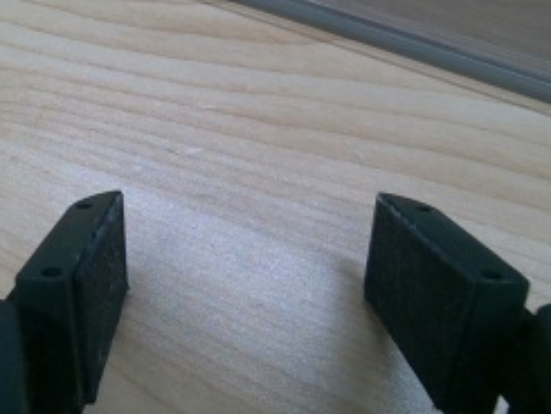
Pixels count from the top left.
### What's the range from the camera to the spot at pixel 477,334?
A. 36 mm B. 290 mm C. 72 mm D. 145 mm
C.

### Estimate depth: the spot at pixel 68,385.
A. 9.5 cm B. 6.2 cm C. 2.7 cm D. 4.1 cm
B.

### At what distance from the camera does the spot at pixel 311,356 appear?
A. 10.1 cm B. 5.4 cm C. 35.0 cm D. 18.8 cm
A.

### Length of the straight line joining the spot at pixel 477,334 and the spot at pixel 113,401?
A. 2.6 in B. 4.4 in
A.

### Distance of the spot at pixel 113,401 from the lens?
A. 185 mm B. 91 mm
B.

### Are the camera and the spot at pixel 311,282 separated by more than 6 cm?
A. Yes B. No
A.

